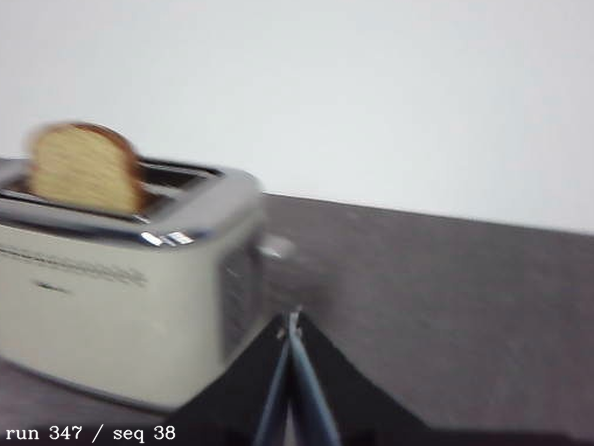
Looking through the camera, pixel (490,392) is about 0.478 m away.
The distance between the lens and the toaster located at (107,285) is 0.390 m.
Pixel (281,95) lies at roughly 0.807 m from the camera.
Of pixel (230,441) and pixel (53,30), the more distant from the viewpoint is pixel (53,30).
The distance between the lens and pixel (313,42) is 0.759 m.
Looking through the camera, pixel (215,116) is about 0.858 m away.
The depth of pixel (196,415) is 0.082 m.
